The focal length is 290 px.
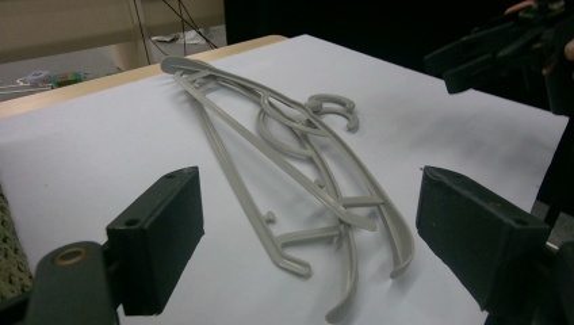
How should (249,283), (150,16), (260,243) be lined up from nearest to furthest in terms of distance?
(249,283), (260,243), (150,16)

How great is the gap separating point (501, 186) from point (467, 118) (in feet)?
0.471

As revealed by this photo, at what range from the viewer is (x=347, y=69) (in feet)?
1.734

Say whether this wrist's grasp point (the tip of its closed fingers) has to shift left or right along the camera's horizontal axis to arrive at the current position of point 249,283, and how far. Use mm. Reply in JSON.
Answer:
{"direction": "left", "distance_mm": 36}

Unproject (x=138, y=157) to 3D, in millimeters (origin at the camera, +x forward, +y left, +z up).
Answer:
(310, 157, 5)

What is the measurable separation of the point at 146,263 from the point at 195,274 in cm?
16.2

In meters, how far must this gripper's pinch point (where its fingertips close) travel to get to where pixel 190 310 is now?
0.142

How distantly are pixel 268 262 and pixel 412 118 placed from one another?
296mm

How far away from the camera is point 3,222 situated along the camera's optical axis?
21.0 cm

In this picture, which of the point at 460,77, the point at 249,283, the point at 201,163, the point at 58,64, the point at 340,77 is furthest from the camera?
the point at 58,64

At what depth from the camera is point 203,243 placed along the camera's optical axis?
235 millimetres

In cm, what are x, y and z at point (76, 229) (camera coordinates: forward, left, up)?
(23.7, 17.2, -5.5)

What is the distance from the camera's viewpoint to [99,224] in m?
0.243

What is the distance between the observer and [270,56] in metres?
0.557

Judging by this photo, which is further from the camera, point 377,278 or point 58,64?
point 58,64

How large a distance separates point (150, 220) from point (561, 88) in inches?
14.43

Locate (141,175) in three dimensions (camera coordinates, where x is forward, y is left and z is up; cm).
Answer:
(29.0, 14.5, -1.3)

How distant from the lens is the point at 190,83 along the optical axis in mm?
416

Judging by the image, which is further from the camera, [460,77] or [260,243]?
[460,77]

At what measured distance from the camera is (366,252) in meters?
0.238

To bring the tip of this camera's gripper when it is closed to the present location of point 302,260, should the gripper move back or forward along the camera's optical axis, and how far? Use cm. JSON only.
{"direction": "forward", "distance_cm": 11.0}

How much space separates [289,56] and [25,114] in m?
0.412

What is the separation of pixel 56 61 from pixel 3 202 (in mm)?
1981

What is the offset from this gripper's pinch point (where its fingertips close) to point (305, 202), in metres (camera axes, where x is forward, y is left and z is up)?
(0.163, -0.007, -0.030)

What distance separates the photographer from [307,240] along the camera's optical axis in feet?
0.791

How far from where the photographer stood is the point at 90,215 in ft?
0.815

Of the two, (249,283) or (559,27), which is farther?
(559,27)
